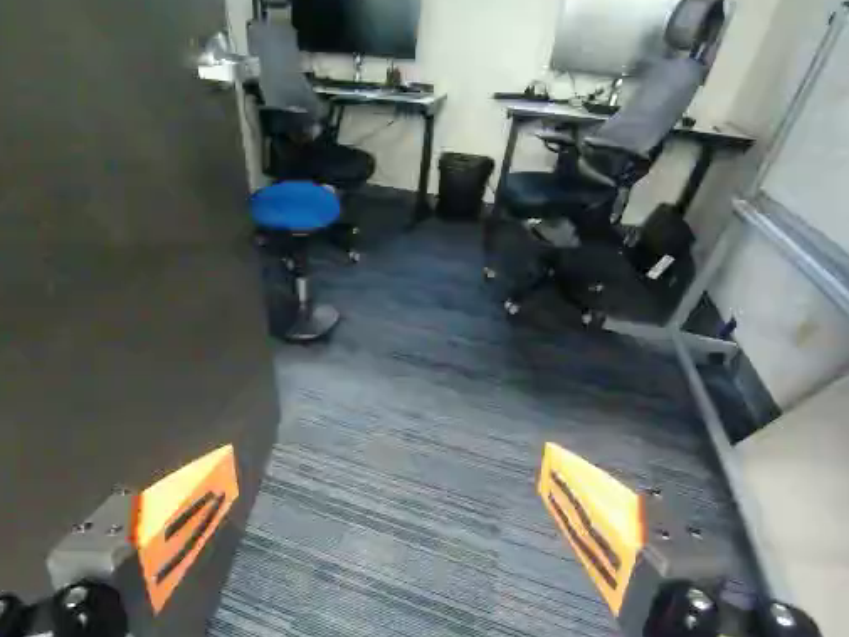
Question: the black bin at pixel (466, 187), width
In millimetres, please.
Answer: 315 mm.

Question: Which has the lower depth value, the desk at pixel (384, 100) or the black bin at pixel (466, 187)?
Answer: The desk.

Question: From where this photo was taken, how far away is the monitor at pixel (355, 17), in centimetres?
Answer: 238.6 cm.

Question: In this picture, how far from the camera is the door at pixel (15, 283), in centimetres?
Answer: 34.4 cm.

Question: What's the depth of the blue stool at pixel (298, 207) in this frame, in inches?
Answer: 54.5 in.

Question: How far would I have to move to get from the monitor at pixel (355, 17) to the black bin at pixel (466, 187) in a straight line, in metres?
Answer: 1.194 m.

